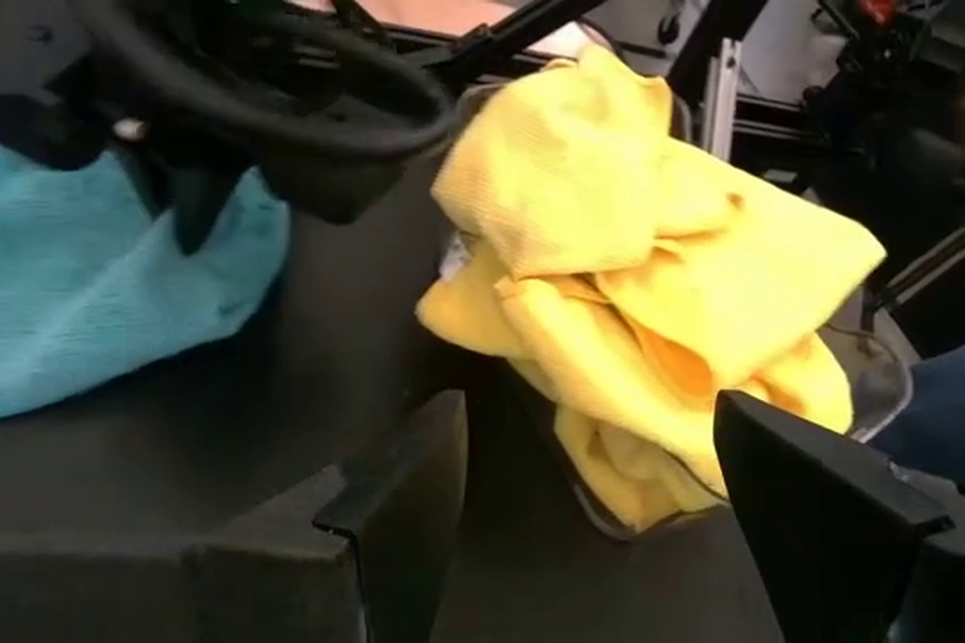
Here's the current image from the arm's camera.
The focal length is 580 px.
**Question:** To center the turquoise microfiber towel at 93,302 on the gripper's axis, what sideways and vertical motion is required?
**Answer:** Left by 21.2 centimetres / down by 2.2 centimetres

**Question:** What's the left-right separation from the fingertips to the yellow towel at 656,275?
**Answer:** Right by 4.0 centimetres

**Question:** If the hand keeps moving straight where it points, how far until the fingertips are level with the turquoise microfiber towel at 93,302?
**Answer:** 14.9 centimetres

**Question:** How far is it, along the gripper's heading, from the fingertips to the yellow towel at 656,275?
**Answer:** 14.9 centimetres

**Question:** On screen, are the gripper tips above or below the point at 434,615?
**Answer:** Above

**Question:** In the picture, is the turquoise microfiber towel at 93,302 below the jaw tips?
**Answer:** No

